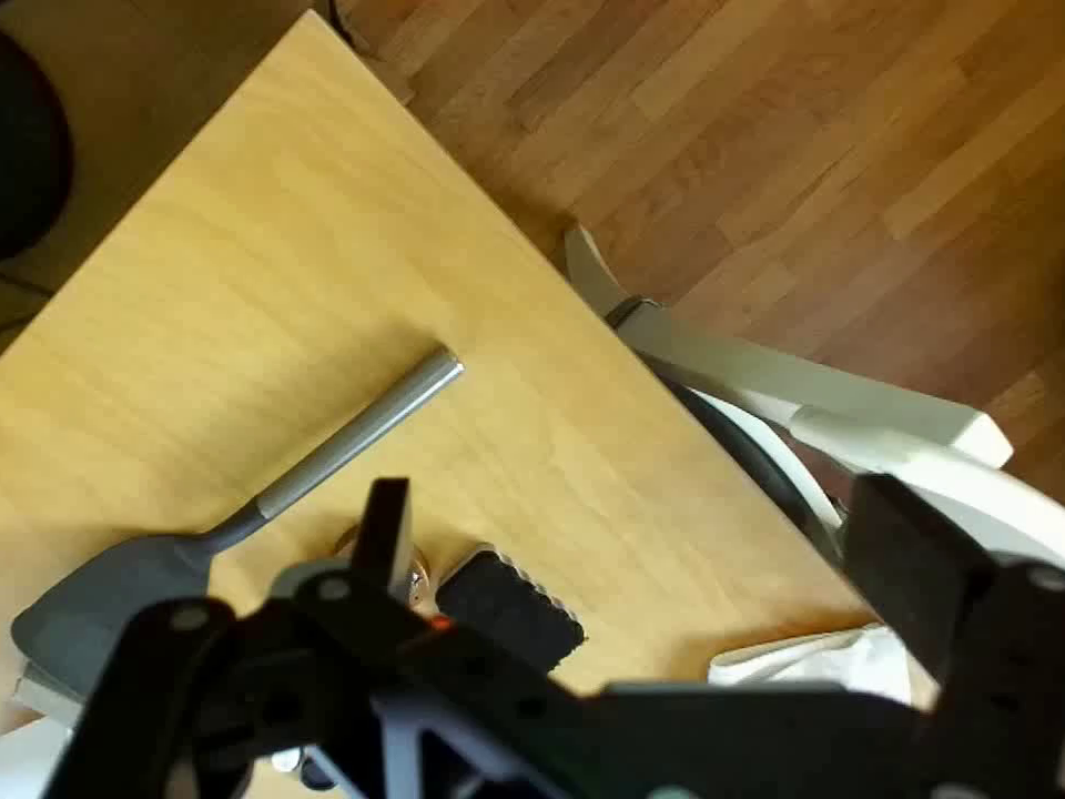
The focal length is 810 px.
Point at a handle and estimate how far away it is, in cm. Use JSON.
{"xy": [434, 373], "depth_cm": 50.1}
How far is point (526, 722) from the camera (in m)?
0.083
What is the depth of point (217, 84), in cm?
113.7
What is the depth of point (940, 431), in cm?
38.0
